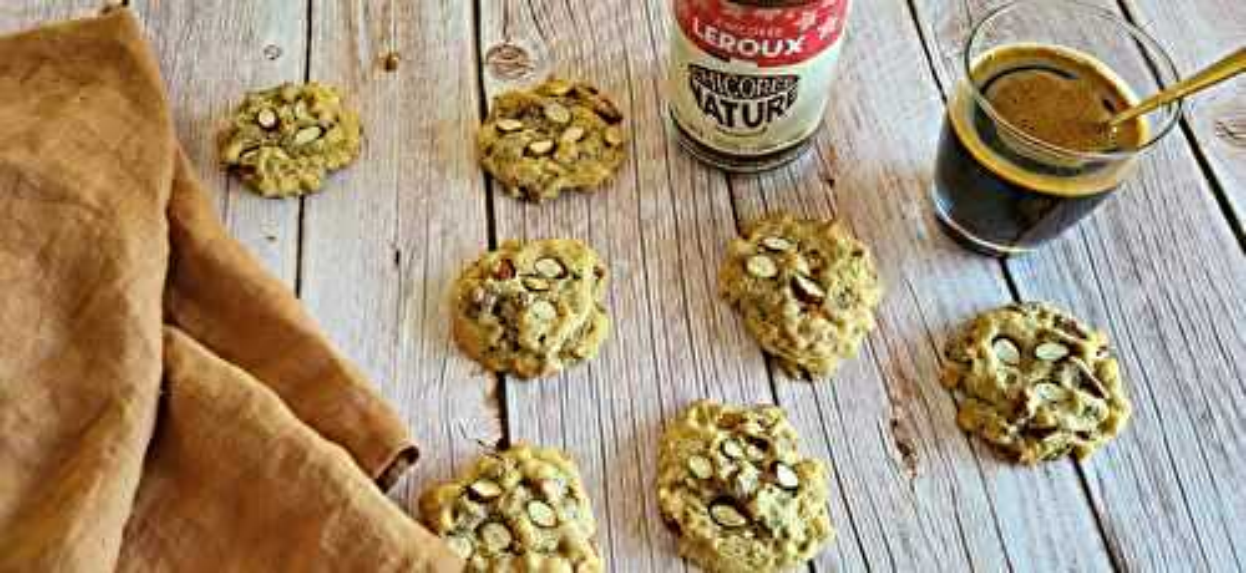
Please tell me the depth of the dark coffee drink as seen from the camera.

Approx. 639 millimeters

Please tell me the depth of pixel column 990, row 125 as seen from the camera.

Approx. 655 millimeters

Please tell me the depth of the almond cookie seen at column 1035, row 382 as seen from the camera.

Approx. 653 millimeters

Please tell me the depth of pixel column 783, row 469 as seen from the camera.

Approx. 637 millimeters

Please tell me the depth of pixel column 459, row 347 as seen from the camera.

Approx. 674 millimeters

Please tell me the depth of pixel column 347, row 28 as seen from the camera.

Approx. 760 millimeters

